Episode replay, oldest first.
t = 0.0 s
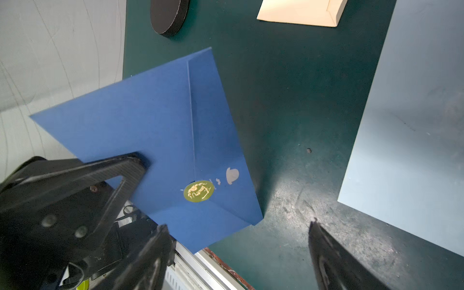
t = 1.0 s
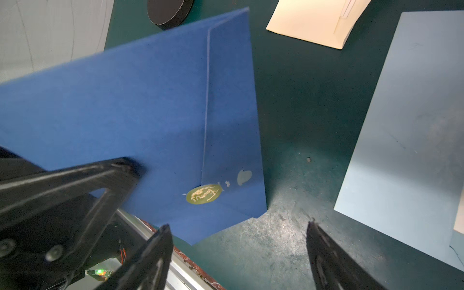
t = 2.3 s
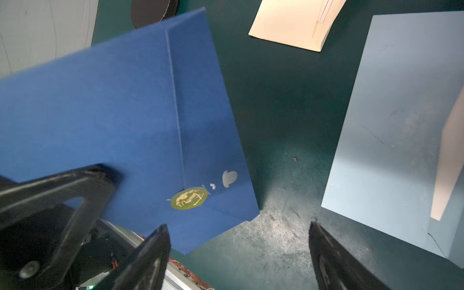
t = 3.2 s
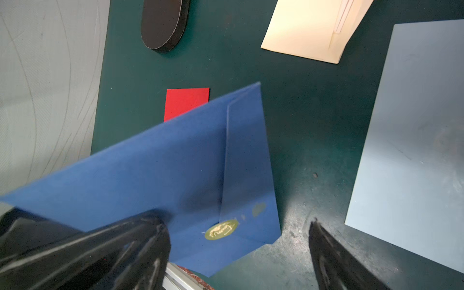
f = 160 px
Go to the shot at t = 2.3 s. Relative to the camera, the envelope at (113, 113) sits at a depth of 8.4 cm.
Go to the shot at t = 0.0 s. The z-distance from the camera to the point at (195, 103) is 12.7 cm.
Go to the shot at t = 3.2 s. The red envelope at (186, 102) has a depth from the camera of 29.0 cm.
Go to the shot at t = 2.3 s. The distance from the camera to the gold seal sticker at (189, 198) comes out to 15.1 cm.
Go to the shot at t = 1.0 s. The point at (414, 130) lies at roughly 13.4 cm from the camera.
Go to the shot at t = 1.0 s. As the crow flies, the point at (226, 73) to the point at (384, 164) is 16.4 cm.
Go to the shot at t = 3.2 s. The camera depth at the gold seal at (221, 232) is 13.8 cm.
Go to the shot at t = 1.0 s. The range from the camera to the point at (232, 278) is 27.0 cm.
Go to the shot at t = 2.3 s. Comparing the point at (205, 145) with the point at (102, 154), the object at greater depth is the point at (205, 145).
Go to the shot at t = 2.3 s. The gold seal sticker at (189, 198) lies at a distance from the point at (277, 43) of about 20.9 cm.
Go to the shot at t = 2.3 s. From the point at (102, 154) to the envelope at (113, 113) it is 2.7 cm.
